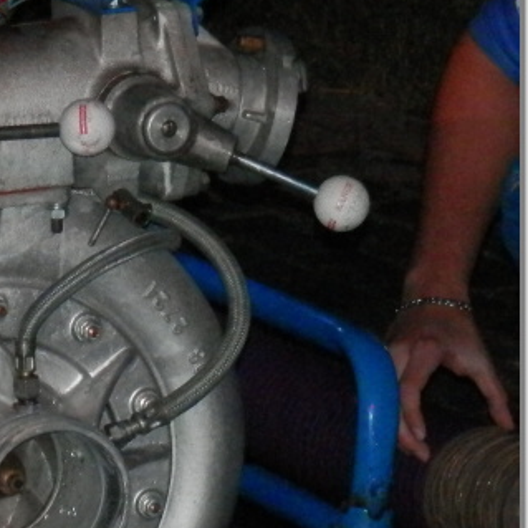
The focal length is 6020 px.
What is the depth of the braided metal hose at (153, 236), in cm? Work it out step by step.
Endpoints: (166, 202), (19, 405)
Real size ≈ 19.7 cm
Apparent size = √((166 − 19)² + (405 − 202)²) = 251 px
Distance from the camera = focal length × real size ÷ apparent size = 6020 × 19.7 ÷ 251 = 472.5 cm
